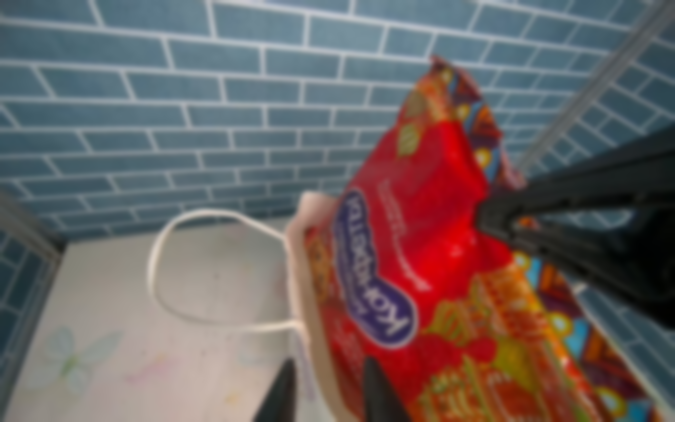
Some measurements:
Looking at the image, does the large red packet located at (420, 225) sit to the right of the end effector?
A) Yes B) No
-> A)
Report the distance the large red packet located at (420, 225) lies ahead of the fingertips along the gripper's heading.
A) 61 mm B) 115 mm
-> A)
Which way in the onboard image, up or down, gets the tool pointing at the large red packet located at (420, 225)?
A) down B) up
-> B)
